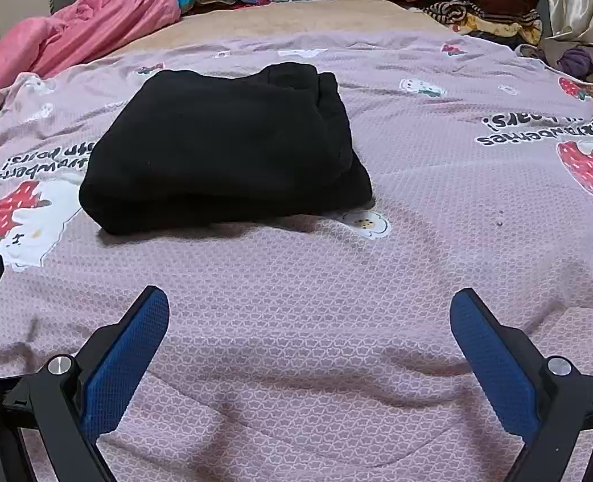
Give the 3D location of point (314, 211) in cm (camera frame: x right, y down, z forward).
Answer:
(1.2, -1.9, 23.0)

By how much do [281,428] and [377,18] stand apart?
117.4 centimetres

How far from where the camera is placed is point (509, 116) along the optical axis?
0.33 meters

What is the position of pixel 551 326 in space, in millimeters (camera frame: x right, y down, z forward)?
(135, 51, 147)

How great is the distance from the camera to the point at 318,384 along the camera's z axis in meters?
0.14

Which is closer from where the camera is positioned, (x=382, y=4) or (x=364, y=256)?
(x=364, y=256)

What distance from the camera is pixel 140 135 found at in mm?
218

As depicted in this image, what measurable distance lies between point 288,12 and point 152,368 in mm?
1353

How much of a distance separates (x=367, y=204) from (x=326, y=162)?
0.153ft

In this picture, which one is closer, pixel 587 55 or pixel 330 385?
pixel 330 385

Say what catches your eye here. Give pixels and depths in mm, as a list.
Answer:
- crumpled pink plush blanket (45, 49): 731 mm

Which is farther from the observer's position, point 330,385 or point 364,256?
point 364,256

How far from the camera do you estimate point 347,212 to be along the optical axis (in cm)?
23.1

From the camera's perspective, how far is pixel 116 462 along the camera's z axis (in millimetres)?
115

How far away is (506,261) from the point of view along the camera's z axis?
17.6 centimetres

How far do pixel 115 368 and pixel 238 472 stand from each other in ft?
0.25

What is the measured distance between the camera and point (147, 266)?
20.0cm

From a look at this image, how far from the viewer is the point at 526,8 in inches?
47.74
